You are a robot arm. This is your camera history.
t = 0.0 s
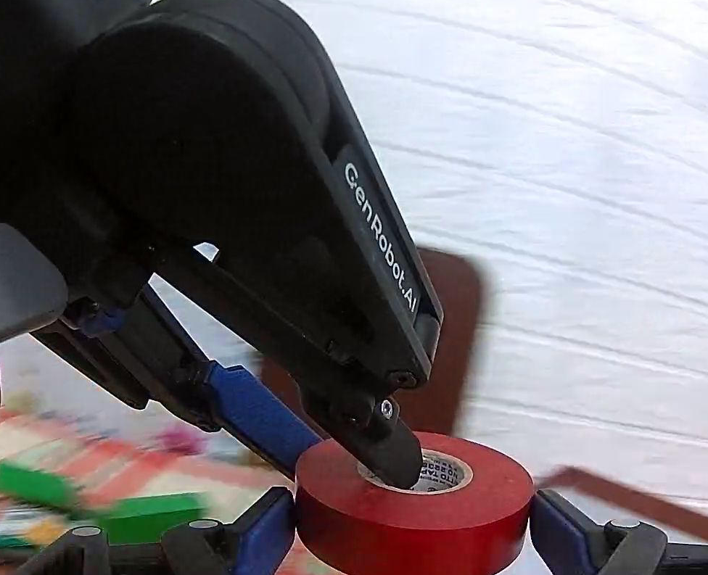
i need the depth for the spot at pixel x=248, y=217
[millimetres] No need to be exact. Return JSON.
{"answer_mm": 84}
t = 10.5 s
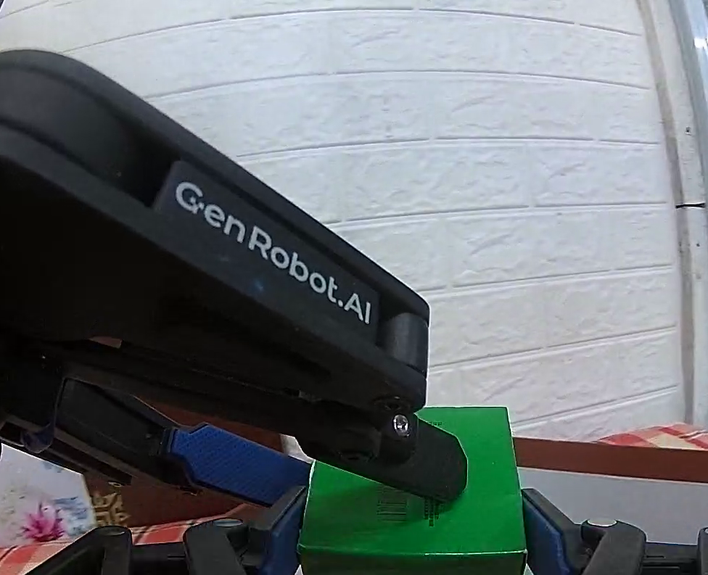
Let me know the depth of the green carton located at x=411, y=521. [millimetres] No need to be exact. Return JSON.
{"answer_mm": 109}
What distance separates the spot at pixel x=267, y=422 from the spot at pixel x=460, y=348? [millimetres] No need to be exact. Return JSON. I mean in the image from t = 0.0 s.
{"answer_mm": 350}
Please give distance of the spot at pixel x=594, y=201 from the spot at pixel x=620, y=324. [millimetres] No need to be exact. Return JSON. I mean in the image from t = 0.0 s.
{"answer_mm": 129}
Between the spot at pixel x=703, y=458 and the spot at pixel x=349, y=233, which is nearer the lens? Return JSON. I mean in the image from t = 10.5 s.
{"answer": "spot at pixel x=703, y=458"}
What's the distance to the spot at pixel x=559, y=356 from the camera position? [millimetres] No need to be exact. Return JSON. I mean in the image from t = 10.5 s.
{"answer_mm": 520}
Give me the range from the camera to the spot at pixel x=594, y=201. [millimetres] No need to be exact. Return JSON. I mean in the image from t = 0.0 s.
{"answer_mm": 499}
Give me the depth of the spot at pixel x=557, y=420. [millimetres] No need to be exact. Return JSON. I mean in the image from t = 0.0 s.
{"answer_mm": 503}
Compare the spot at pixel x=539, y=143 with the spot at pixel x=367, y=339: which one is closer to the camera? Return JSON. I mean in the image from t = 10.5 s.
{"answer": "spot at pixel x=367, y=339"}
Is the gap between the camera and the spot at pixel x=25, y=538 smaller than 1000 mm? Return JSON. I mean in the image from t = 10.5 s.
{"answer": true}
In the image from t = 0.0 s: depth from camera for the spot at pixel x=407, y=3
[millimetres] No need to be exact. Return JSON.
{"answer_mm": 507}
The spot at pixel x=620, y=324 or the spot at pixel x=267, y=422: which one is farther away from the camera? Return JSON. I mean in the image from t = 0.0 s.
{"answer": "spot at pixel x=620, y=324"}
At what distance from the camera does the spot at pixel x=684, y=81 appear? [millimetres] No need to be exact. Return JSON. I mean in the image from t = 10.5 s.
{"answer_mm": 523}
